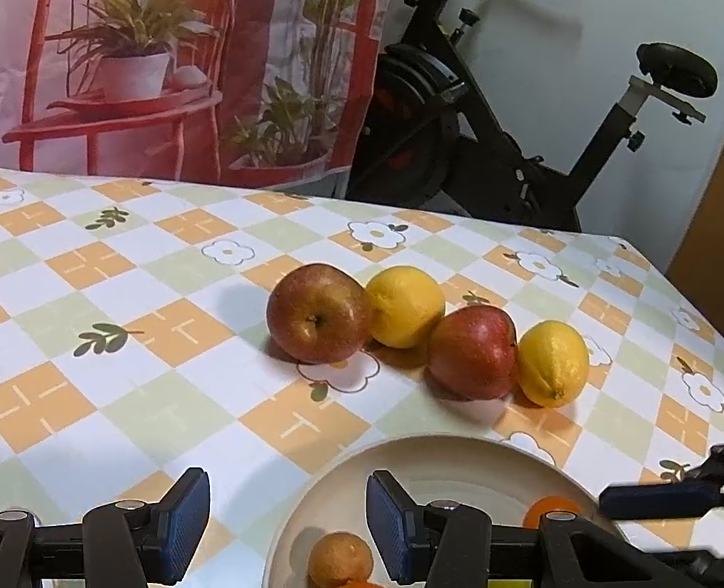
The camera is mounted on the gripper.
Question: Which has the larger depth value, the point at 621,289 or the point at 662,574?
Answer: the point at 621,289

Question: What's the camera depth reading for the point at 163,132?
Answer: 93.0 cm

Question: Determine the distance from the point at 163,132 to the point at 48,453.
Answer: 82.5 cm

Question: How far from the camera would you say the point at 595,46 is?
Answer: 131.4 cm

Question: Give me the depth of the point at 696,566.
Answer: 14.8 cm

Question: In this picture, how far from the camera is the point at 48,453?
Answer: 23.4 cm

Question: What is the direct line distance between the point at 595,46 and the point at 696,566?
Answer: 152.4 cm

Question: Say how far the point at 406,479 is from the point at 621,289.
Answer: 42.3 cm

